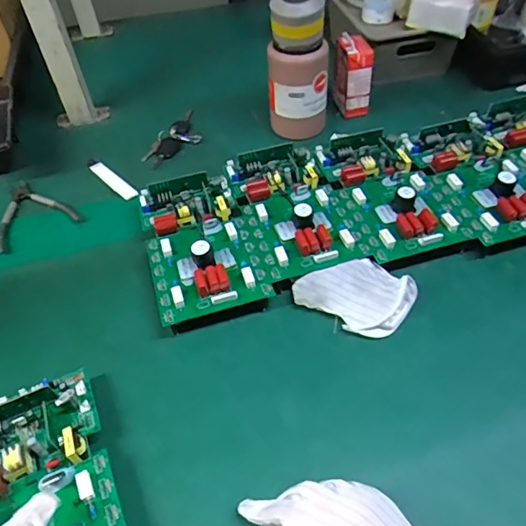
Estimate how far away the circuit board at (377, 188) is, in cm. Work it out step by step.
Edges: (318, 187), (486, 187)
Physical size ≈ 21.8 cm
Size in the image = 486 - 318 = 168 px
Focal length ≈ 490 px
Depth = focal length * physical size / size in the image = 490 * 21.8 / 168 = 63.6 cm
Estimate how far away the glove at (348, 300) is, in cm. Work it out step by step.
Edges: (301, 277), (405, 319)
Physical size ≈ 12.6 cm
Size in the image = sqrt((405 - 301)^2 + (319 - 277)^2) = 112 px
Depth = focal length * physical size / size in the image = 490 * 12.6 / 112 = 55.1 cm
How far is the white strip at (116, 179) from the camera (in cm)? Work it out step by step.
Edges: (92, 163), (134, 198)
Physical size ≈ 8.1 cm
Size in the image = sqrt((134 - 92)^2 + (198 - 163)^2) = 55 px
Depth = focal length * physical size / size in the image = 490 * 8.1 / 55 = 72.2 cm
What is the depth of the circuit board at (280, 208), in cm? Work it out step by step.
Edges: (214, 237), (396, 237)
Physical size ≈ 23.0 cm
Size in the image = 396 - 214 = 182 px
Depth = focal length * physical size / size in the image = 490 * 23.0 / 182 = 61.9 cm
